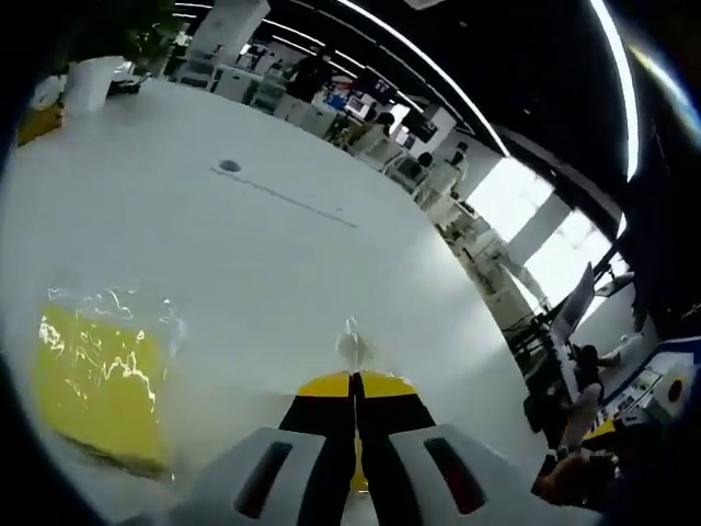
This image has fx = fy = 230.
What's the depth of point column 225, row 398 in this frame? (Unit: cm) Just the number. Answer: 11.6
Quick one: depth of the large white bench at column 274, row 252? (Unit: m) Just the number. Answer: 0.247
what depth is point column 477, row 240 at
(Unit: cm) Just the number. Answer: 435.8
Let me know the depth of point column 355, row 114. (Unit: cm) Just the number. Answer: 283.2
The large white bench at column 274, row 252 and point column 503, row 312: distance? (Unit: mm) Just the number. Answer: 2347
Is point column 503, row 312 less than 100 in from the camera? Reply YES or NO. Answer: YES.
